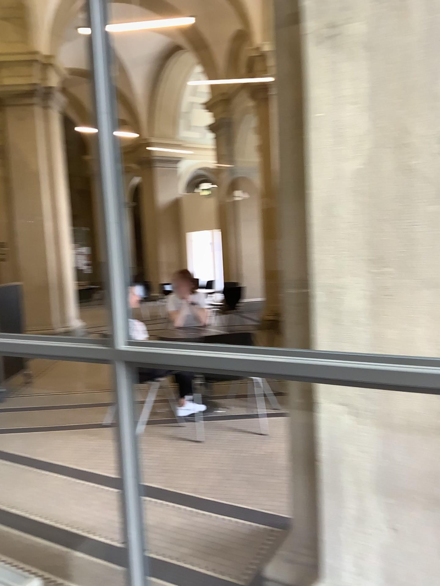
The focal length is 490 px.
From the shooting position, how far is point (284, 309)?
6.27ft

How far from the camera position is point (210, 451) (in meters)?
3.52

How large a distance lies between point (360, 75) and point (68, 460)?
3117 millimetres

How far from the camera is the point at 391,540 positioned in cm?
158

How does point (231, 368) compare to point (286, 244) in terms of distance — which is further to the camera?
point (286, 244)

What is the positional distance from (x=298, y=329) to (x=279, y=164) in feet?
2.05

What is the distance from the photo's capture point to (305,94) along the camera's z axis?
1714 mm

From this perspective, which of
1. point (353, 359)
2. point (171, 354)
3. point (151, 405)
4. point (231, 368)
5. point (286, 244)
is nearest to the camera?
point (353, 359)

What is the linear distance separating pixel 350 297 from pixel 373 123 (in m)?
0.54

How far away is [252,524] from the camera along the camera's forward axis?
8.19ft

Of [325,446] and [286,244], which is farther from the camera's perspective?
[286,244]

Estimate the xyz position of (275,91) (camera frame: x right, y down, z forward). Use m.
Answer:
(0.20, -0.74, 1.80)

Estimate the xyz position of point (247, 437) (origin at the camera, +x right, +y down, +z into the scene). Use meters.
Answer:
(0.20, 1.12, 3.73)

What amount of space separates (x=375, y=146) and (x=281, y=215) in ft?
1.57

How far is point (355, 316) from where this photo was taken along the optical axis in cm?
157

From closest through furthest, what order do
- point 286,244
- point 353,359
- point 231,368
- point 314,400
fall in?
1. point 353,359
2. point 231,368
3. point 314,400
4. point 286,244

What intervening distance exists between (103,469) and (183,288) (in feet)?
6.84

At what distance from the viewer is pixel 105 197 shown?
4.81ft

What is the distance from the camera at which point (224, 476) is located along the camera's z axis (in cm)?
311

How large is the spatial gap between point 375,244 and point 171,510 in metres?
1.98

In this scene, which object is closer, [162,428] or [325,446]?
[325,446]

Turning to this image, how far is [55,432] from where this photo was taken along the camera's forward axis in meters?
4.05

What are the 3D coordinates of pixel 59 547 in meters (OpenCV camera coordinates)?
(-0.81, 1.29, 2.46)
